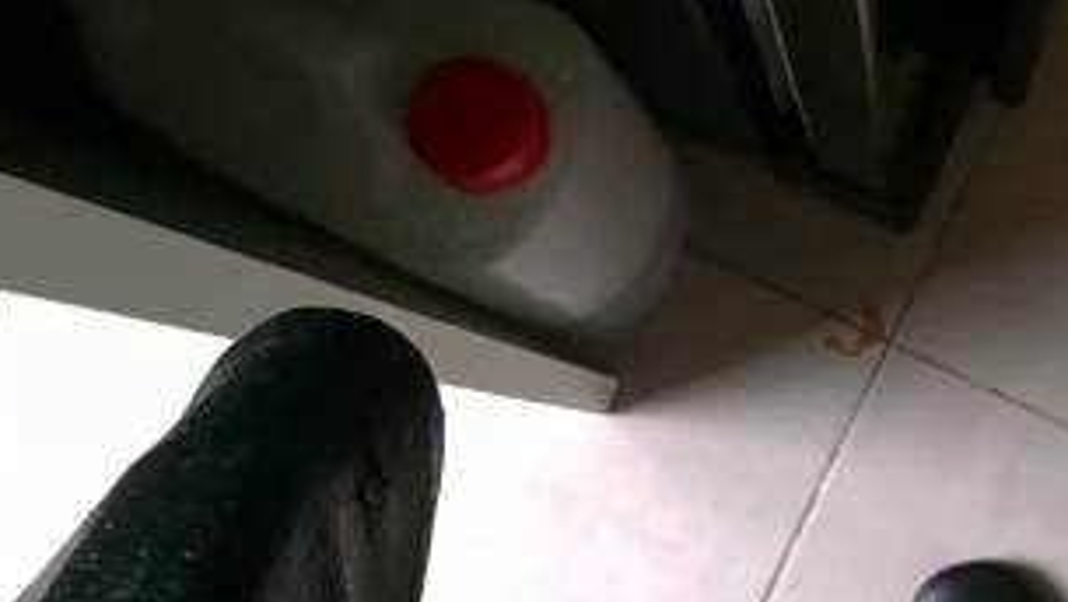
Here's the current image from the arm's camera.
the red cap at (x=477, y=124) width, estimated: 4 centimetres
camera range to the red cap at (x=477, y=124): 44 centimetres
